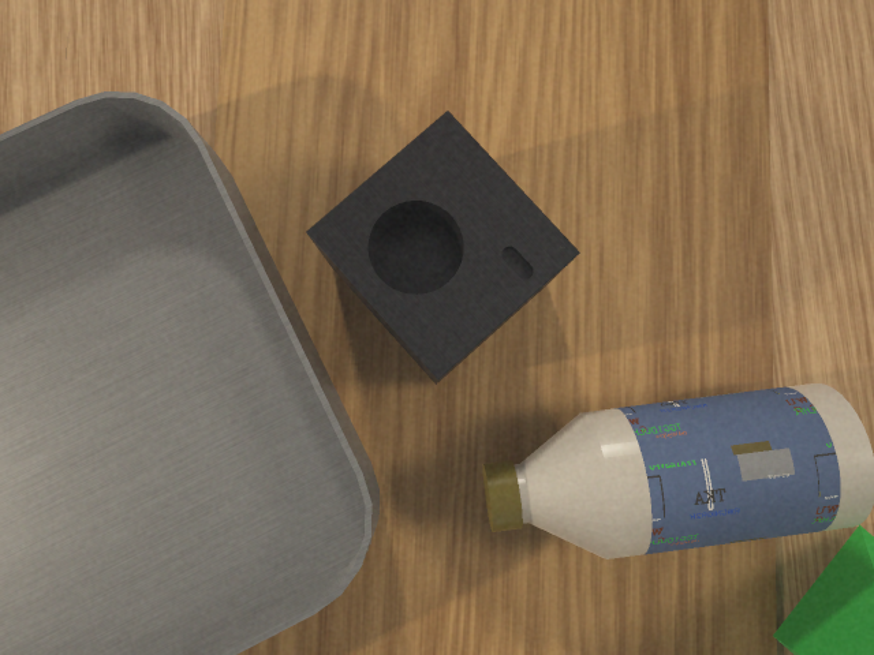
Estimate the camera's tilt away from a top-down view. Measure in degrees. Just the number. 6
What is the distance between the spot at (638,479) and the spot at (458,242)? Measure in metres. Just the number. 0.123
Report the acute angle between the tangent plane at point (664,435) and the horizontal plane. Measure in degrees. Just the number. 38
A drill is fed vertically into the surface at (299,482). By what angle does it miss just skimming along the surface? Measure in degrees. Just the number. 90
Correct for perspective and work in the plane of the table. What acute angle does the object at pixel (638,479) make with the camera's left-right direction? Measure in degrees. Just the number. 7
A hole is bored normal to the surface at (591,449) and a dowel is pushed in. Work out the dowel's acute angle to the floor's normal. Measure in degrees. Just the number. 47
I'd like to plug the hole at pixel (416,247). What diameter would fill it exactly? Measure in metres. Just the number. 0.038
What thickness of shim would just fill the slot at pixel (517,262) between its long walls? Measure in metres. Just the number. 0.007
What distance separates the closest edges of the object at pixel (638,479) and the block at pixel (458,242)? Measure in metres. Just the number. 0.042
